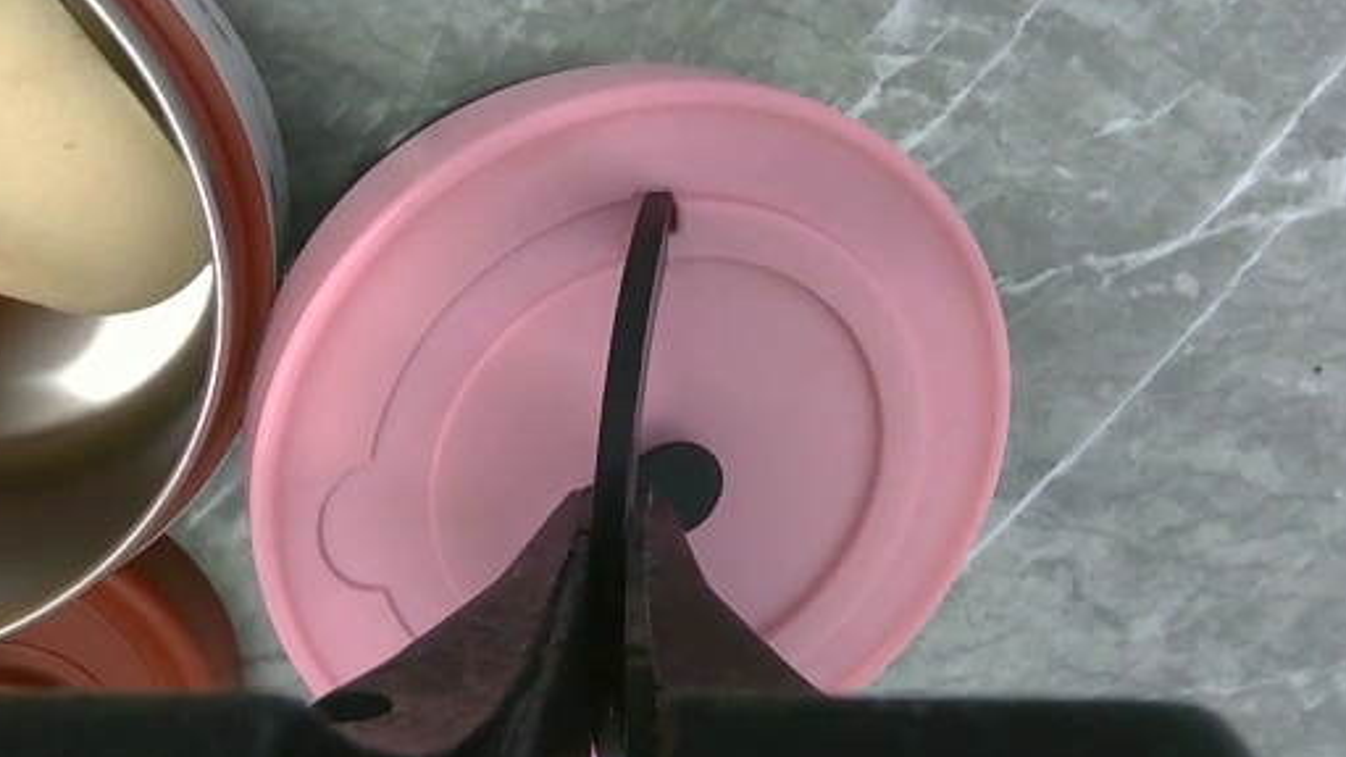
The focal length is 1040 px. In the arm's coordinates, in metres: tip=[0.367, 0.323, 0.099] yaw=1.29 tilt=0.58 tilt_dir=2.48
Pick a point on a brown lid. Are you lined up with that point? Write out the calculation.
Brown lid: pixel (148, 629)
Going straight down, the gripper lands at: (538, 341)
Offset right in the picture ≈ -0.085 m
Offset up in the picture ≈ -0.049 m
Picture right, in the arm's axes = (cos(yaw), sin(yaw)) = (cos(1.29), sin(1.29)) = (0.277, 0.961)
Picture up, in the arm's axes = (-sin(yaw), cos(yaw)) = (-0.961, 0.277)
Move = offset right * picture right + offset up * picture up = -0.085 * (0.277, 0.961) + (-0.049) * (-0.961, 0.277) = (0.024, -0.095) m
New position = tip + move = (0.367, 0.323) + (0.024, -0.095) = (0.391, 0.228) m
Distance to move = sqrt(0.024^2 + (-0.095)^2) = 0.098 m
Lined up (within 0.02 m)? 0.098 >= 0.02, so no
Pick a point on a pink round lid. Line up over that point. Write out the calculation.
Pink round lid: pixel (832, 358)
Going straight down, the gripper lands at: (538, 341)
Offset right in the picture ≈ 0.035 m
Offset up in the picture ≈ 0.020 m
Picture right, in the arm's axes = (cos(yaw), sin(yaw)) = (cos(1.29), sin(1.29)) = (0.277, 0.961)
Picture up, in the arm's axes = (-sin(yaw), cos(yaw)) = (-0.961, 0.277)
Move = offset right * picture right + offset up * picture up = 0.035 * (0.277, 0.961) + 0.020 * (-0.961, 0.277) = (-0.010, 0.039) m
New position = tip + move = (0.367, 0.323) + (-0.010, 0.039) = (0.357, 0.362) m
Distance to move = sqrt((-0.010)^2 + 0.039^2) = 0.040 m
Lined up before moving (within 0.02 m)? 0.040 >= 0.02, so no
